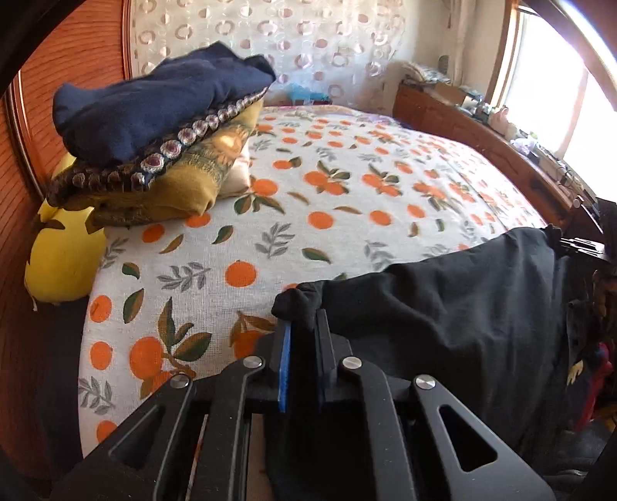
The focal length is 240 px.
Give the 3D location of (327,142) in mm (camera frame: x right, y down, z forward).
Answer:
(31, -149, 278)

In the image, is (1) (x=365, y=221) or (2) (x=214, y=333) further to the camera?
(1) (x=365, y=221)

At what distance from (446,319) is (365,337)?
0.179 feet

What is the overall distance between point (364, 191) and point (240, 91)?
0.520 feet

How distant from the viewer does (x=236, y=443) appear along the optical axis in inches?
1.62

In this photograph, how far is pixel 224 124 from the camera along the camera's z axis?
18.0 centimetres

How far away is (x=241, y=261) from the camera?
5.88 inches

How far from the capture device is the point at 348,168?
0.238 m

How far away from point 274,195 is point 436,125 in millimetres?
1842

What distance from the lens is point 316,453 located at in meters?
0.077

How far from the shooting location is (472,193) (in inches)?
10.07

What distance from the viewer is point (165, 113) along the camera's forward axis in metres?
0.125

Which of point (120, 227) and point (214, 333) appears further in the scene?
point (120, 227)

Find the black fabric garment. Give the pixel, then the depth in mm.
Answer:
[455, 328], 115 mm

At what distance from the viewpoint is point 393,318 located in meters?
0.114

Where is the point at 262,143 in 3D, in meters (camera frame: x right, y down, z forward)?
(-0.049, -0.140, 0.262)

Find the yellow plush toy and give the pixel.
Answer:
(62,262)

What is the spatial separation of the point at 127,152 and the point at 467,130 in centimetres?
177.3

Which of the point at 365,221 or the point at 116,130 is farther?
the point at 365,221

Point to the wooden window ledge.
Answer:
[495,144]
